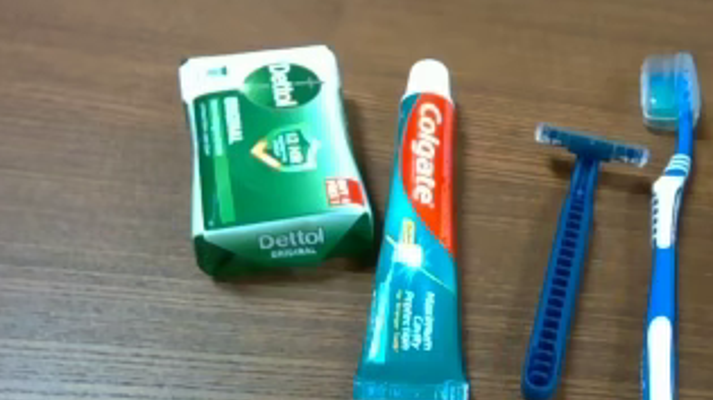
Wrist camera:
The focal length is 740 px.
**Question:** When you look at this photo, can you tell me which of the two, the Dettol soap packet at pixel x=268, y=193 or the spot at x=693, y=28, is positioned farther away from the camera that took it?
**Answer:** the spot at x=693, y=28

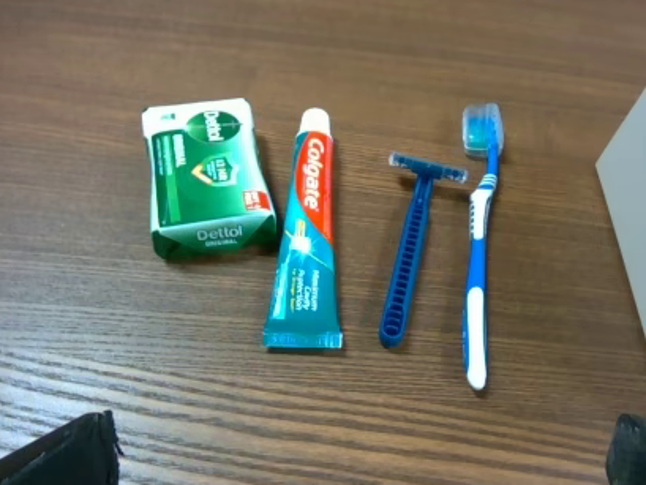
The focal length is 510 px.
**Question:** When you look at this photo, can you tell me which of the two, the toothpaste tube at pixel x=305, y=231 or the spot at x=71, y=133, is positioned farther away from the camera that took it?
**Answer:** the spot at x=71, y=133

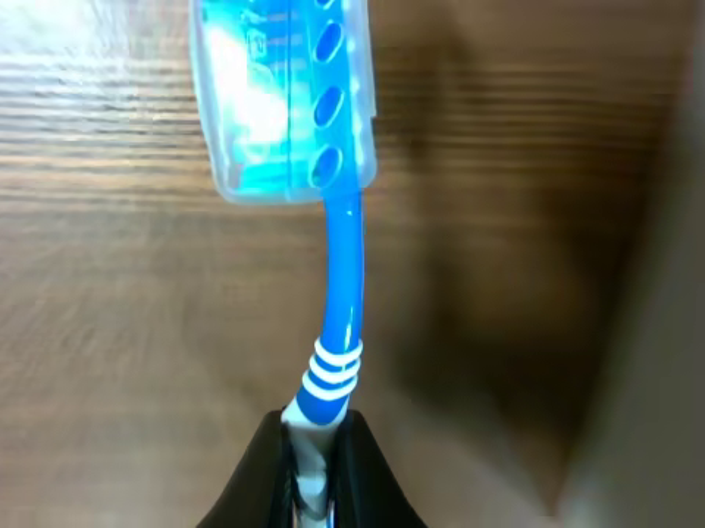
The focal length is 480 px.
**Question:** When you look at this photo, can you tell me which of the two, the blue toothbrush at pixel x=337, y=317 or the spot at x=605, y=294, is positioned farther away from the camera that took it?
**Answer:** the spot at x=605, y=294

